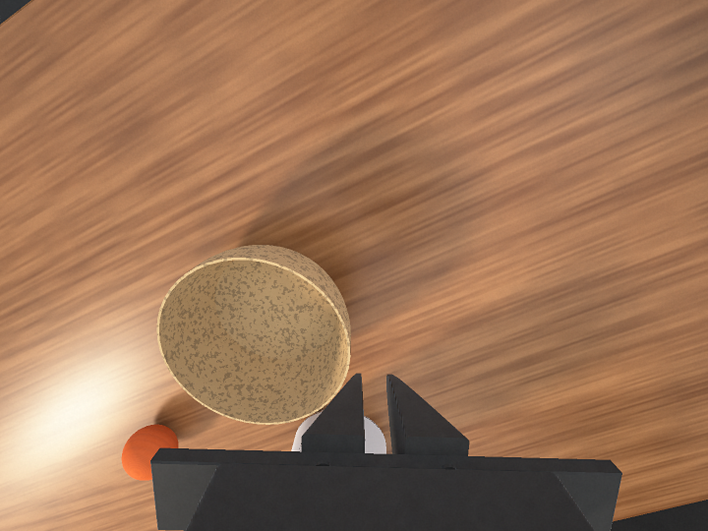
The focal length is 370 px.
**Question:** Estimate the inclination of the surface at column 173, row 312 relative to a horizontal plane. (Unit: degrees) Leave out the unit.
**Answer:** 85

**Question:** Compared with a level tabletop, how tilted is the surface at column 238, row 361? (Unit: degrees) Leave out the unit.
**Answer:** 67

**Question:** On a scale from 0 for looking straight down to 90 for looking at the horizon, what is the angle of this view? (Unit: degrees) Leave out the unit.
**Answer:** 22

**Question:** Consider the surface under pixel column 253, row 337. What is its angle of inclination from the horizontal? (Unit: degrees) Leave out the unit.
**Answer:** 0

